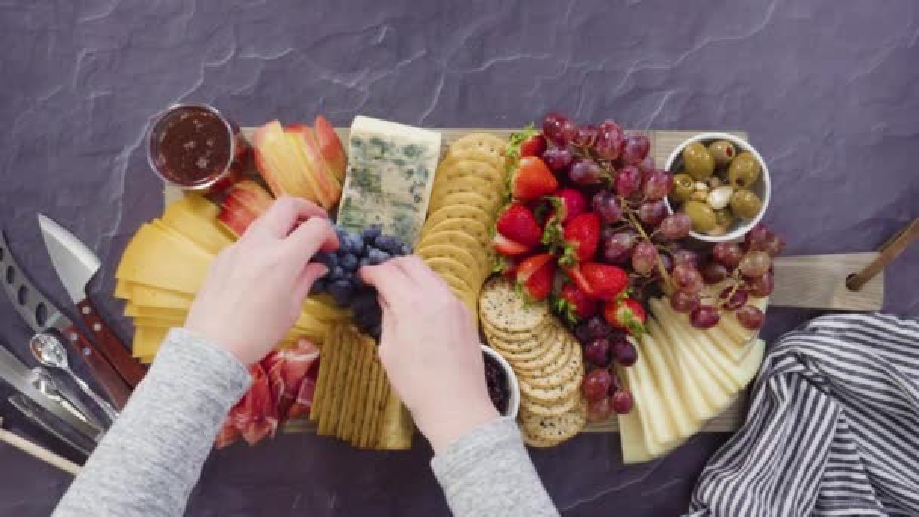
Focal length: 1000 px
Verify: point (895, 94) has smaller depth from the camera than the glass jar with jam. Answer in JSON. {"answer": false}
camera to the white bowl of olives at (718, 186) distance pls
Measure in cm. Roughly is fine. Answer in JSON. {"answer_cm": 78}
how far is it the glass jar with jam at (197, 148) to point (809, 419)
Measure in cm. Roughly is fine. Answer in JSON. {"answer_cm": 55}
